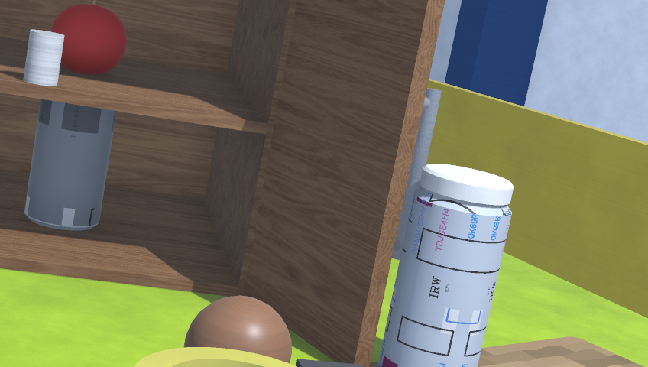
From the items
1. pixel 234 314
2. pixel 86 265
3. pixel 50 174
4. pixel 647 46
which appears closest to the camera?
pixel 234 314

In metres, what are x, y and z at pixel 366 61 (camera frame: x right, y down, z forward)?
(0.030, -0.086, 0.783)

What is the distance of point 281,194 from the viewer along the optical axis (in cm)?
86.7

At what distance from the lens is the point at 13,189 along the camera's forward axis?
42.57 inches

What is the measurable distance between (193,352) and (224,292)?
0.28 metres

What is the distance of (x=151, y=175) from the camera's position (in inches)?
46.63

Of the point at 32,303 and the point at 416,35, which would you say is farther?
the point at 32,303

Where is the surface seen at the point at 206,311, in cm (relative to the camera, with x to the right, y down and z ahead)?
(-7.1, 7.8, 67.8)

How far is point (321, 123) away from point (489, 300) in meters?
0.18

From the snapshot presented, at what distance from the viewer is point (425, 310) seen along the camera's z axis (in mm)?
751

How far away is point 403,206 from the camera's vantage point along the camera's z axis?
802mm

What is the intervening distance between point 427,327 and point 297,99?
0.693 feet

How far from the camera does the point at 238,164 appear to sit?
3.279ft

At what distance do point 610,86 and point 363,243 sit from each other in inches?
104.44

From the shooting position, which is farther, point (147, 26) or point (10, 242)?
point (147, 26)

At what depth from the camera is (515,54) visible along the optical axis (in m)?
3.37

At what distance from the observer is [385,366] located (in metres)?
0.78
